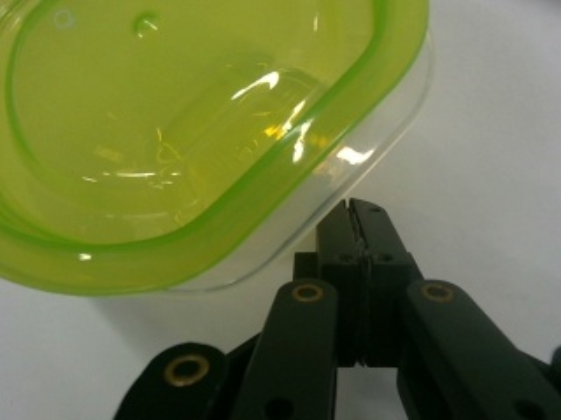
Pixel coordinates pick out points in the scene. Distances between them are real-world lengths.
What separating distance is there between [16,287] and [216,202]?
0.259 feet

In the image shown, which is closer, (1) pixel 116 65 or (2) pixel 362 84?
(2) pixel 362 84

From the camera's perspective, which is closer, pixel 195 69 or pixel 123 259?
pixel 123 259

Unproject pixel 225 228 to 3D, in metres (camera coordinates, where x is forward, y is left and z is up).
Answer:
(0.107, 0.015, -0.005)

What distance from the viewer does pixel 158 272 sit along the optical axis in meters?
0.11

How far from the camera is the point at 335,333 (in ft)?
0.20

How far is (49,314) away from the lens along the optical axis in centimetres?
13.8

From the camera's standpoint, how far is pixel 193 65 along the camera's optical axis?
143 mm

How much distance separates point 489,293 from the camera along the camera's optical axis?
99 millimetres

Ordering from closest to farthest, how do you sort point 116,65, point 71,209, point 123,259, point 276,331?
point 276,331, point 123,259, point 71,209, point 116,65

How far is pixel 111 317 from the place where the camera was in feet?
0.43

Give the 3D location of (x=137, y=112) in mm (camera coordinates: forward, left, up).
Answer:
(144, 52, 36)

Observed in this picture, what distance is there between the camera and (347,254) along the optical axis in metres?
0.08

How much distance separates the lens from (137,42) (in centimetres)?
16.1

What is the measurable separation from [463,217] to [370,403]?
5.8 centimetres

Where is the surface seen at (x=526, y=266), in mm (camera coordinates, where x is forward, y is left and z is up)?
(98, -67, -16)

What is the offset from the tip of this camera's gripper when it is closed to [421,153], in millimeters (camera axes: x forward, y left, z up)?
(6, -26, 24)

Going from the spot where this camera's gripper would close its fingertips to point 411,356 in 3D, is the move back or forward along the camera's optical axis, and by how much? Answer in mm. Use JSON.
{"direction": "back", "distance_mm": 44}

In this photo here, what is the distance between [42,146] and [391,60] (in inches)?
5.30

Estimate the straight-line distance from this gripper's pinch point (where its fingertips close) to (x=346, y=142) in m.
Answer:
0.03

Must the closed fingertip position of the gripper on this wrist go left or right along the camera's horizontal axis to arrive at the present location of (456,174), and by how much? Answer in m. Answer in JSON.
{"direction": "right", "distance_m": 0.035}

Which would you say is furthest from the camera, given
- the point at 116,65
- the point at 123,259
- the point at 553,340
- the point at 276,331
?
the point at 116,65

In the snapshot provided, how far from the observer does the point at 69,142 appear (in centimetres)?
15.1

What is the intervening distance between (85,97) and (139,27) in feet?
0.12

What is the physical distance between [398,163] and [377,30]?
0.140 ft

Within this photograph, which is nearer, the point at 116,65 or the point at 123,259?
the point at 123,259

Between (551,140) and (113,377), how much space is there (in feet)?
0.50
